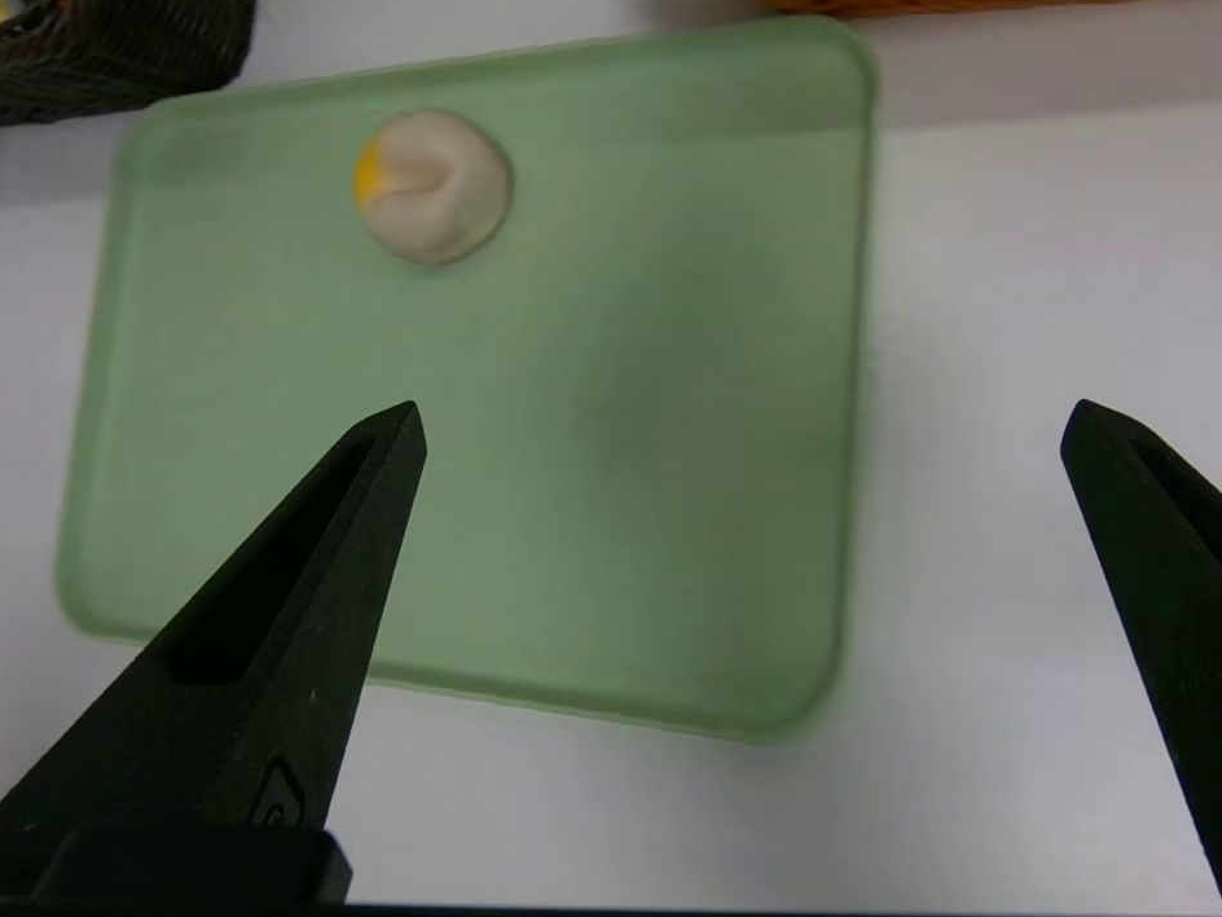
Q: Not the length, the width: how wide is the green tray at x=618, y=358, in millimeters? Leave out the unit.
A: 272
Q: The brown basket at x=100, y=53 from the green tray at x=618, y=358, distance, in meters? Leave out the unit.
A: 0.255
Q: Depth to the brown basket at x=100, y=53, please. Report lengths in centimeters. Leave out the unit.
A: 35.0
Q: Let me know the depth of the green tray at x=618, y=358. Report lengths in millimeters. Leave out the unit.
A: 334
